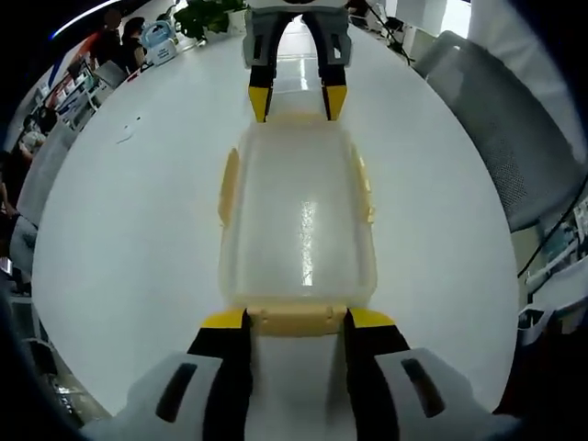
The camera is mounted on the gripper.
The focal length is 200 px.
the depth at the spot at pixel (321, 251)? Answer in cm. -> 13.8 cm or so.
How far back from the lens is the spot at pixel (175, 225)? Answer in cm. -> The depth is 15.1 cm.
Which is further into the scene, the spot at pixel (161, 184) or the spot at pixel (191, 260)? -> The spot at pixel (161, 184) is more distant.
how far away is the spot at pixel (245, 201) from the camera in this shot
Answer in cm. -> Depth: 15.5 cm.
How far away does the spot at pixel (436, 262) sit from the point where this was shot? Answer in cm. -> Close to 13.3 cm.
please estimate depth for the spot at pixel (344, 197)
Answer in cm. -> The camera is 15.4 cm from the spot at pixel (344, 197).
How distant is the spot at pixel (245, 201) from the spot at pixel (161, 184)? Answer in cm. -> roughly 11.0 cm
